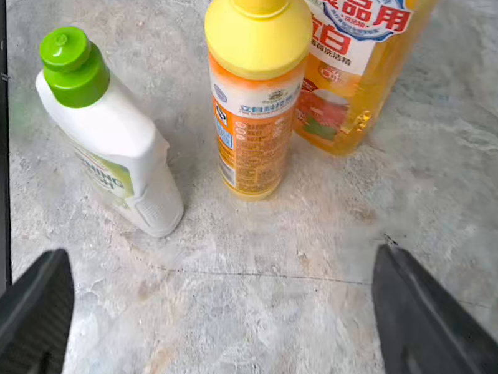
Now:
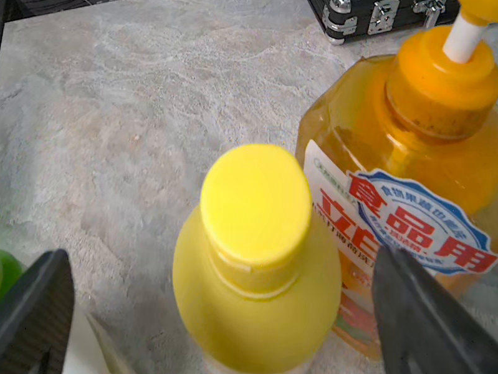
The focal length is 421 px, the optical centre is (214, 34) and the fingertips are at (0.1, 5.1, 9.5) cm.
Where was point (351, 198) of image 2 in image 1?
[318, 2]
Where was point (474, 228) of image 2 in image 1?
out of view
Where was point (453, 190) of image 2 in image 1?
out of view
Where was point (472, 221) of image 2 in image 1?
out of view
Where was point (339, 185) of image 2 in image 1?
out of view
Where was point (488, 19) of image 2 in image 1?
out of view
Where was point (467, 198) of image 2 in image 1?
out of view
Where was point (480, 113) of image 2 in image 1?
out of view
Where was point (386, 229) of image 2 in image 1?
[342, 17]
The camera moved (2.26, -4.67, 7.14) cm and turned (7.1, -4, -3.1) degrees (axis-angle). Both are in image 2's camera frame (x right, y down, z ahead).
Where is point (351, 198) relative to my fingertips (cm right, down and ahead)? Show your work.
Match in image 1: (318, 2)
Lens distortion: small, but non-square pixels can throw off triangulation
Estimated depth ≈ 17.4 cm
Right of the camera ≈ 5.7 cm
Down from the camera ≈ 6.3 cm
Offset = (right, down, depth) − fingertips = (5.7, 6.3, 17.4) − (0.1, 5.1, 9.5) = (5.6, 1.2, 7.9) cm
If I closed now, would that point be between the fingertips? no
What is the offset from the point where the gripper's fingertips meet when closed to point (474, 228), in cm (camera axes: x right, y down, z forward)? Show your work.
Match in image 1: out of view, so can't triangulate
Estimated depth ≈ 13.6 cm
Right of the camera ≈ 8.4 cm
Down from the camera ≈ 5.9 cm
Offset = (right, down, depth) − fingertips = (8.4, 5.9, 13.6) − (0.1, 5.1, 9.5) = (8.3, 0.8, 4.1) cm
If I closed now, would that point be between the fingertips? no
